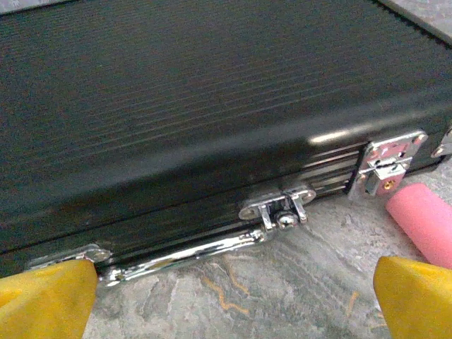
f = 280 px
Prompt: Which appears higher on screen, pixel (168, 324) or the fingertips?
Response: The fingertips.

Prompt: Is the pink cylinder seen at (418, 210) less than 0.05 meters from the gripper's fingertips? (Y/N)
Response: N.

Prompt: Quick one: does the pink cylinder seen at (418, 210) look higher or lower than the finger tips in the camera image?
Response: Higher.

